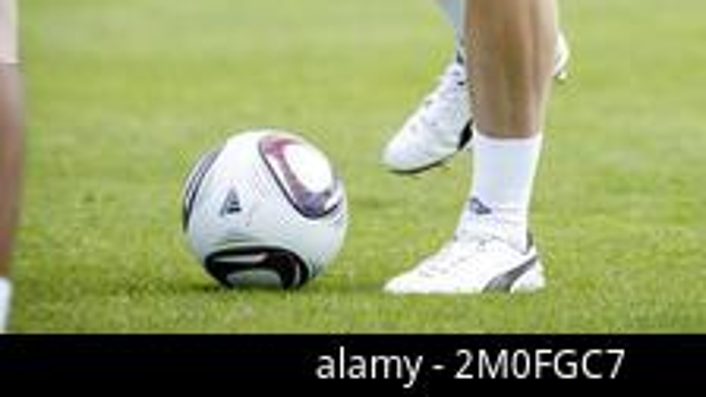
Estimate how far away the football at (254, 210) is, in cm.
1132.0
